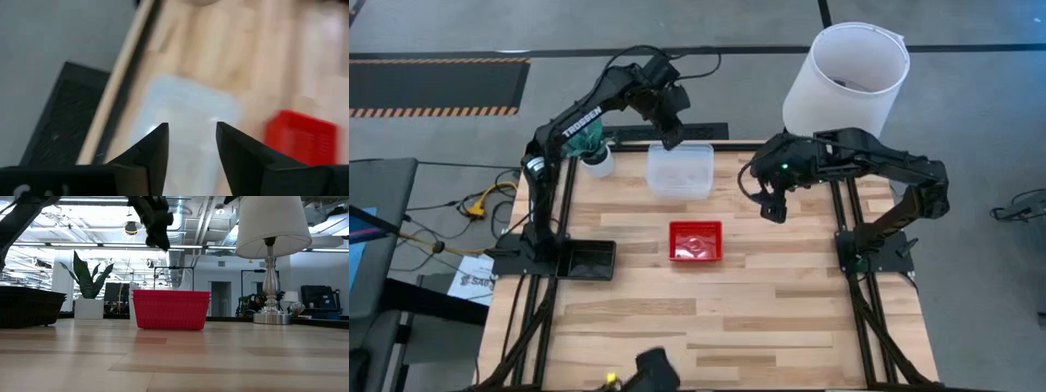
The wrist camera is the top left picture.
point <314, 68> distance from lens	41.4 cm.
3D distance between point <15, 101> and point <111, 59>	67.0 cm.
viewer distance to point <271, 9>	44.2 cm.
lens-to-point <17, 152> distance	107.7 cm.
